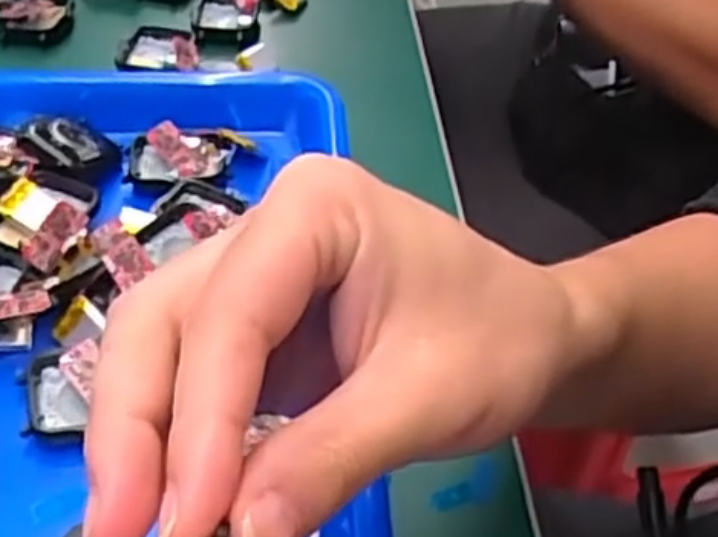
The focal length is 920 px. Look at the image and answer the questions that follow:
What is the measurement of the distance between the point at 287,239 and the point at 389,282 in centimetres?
2.6

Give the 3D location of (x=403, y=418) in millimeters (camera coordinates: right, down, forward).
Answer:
(9, 31, 197)

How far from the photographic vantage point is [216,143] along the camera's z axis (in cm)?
43.2

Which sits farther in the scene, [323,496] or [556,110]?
[556,110]

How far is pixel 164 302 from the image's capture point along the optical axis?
0.660ft

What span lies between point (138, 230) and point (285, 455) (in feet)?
0.70

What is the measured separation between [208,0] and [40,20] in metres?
0.10

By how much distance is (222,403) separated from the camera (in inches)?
7.05

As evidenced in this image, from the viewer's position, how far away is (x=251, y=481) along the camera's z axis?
18.0 cm

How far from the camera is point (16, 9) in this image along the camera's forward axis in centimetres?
52.0

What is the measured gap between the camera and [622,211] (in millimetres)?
758

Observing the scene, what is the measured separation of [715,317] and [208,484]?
0.23 metres

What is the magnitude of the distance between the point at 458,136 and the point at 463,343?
22.47 inches

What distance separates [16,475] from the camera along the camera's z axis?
0.31 meters

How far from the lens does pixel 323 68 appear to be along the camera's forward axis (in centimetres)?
55.8

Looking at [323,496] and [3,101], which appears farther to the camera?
[3,101]

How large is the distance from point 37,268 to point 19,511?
0.10m

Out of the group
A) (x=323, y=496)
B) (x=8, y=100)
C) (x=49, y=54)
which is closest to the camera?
(x=323, y=496)

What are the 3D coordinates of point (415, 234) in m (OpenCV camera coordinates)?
(0.013, -0.008, 0.212)

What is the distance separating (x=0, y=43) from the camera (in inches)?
20.15

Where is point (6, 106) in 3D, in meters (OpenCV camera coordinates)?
(-0.171, -0.079, 0.441)

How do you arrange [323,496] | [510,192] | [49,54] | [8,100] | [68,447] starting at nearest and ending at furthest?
[323,496]
[68,447]
[8,100]
[49,54]
[510,192]

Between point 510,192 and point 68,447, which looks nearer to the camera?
point 68,447
